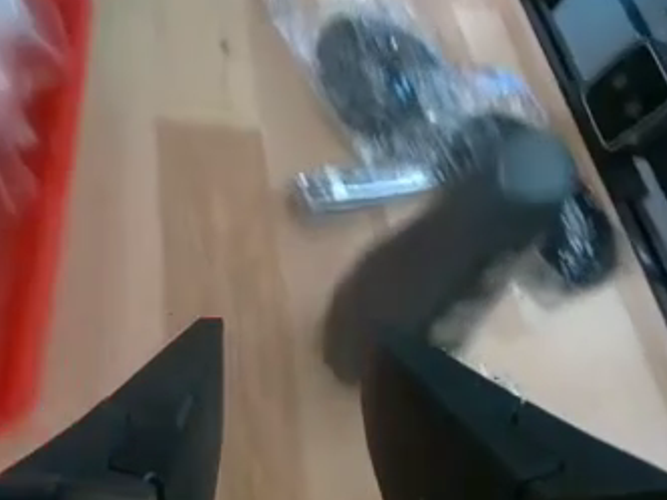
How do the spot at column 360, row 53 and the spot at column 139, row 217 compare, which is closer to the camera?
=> The spot at column 139, row 217
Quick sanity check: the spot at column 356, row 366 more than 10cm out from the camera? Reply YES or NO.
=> YES
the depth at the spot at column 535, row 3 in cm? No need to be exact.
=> 42cm
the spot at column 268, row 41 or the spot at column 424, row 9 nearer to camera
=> The spot at column 268, row 41
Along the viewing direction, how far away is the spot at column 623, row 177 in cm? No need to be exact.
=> 36cm
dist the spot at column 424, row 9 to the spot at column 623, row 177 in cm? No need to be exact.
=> 14cm
